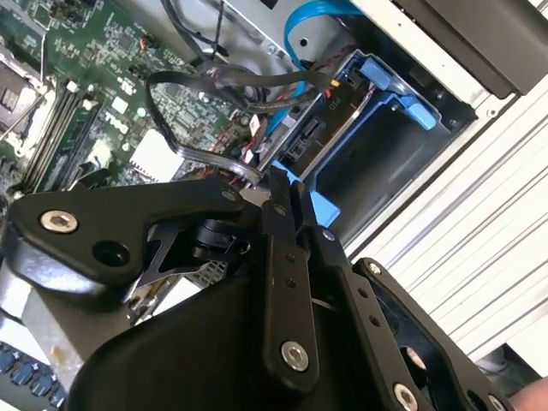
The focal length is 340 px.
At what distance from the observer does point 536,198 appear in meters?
0.335

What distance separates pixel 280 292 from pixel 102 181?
322mm

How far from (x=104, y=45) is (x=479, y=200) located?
0.400 m

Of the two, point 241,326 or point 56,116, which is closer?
point 241,326

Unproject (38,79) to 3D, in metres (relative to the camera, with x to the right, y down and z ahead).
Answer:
(-0.232, -0.123, 0.331)

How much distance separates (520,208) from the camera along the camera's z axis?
34.1cm

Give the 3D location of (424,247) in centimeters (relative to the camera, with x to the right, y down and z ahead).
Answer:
(16.7, 4.7, 37.1)

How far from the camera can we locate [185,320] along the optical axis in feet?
0.230

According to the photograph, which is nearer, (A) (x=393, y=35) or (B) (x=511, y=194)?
(A) (x=393, y=35)

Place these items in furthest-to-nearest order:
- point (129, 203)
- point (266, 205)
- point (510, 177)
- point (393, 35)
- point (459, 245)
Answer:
point (459, 245) > point (510, 177) > point (393, 35) > point (266, 205) > point (129, 203)

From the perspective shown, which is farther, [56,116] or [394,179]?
[56,116]

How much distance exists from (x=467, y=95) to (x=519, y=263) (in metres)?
0.290

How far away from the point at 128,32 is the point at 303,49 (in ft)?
0.610

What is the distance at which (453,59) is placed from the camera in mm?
156

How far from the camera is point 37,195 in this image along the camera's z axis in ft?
0.240

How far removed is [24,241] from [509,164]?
0.386m

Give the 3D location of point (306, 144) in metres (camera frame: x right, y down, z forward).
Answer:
(0.020, -0.034, 0.196)

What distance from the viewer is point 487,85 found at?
0.517 ft

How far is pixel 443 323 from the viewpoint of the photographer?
1.315ft

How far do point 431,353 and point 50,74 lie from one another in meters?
0.397

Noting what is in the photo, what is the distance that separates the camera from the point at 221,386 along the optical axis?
61mm

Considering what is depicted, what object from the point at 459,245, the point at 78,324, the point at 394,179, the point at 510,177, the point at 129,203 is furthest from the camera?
the point at 459,245

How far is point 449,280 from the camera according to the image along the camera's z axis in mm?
382
